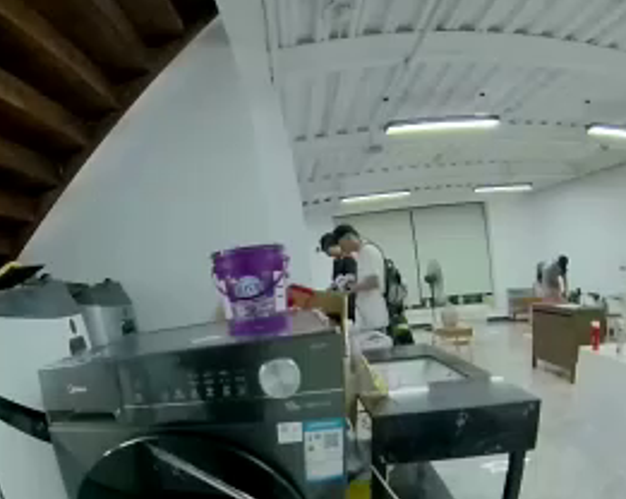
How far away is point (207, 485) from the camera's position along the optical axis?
503 mm

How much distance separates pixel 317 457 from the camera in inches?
22.03

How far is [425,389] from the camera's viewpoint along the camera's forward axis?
1207 mm

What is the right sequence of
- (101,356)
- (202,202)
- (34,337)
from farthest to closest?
(202,202) → (34,337) → (101,356)

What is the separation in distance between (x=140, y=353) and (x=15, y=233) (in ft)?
6.340

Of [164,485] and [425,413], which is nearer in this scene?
[164,485]

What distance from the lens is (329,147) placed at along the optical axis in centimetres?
453.6

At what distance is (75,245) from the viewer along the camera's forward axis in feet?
6.122

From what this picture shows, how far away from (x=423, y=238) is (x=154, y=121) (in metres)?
4.637

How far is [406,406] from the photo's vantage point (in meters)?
1.042

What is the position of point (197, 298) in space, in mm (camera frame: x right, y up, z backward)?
(-607, -247, -1950)

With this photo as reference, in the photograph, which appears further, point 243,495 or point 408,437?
point 408,437

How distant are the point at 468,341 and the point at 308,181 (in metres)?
2.920

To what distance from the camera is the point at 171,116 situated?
6.684 ft

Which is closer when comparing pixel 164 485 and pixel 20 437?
pixel 164 485

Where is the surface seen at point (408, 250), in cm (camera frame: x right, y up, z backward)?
(139.8, 1.4, -592.7)

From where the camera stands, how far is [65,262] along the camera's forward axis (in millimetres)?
1843

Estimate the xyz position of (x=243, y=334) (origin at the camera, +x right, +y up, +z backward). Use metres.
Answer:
(-0.116, -0.146, -0.639)

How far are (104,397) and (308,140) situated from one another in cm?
425.4

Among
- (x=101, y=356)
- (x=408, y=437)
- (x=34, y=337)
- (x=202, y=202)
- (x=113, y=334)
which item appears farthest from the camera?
(x=202, y=202)

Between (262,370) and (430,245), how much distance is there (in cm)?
568.1

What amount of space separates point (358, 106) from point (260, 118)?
6.406 feet

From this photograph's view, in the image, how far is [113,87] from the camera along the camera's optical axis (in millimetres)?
1899
